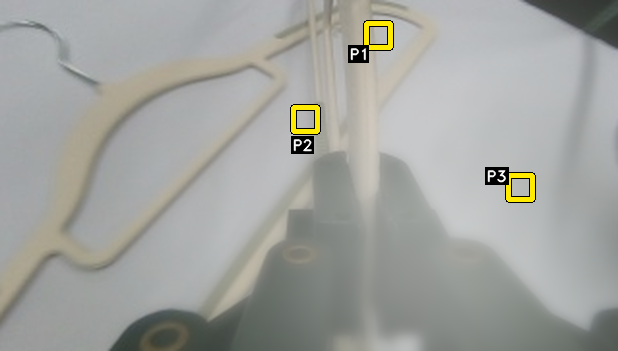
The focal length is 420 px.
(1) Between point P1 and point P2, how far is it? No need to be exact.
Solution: approximately 4 inches
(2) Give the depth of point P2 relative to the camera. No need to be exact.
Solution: approximately 10 inches
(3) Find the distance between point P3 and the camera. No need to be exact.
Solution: approximately 10 inches
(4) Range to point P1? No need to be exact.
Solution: approximately 12 inches
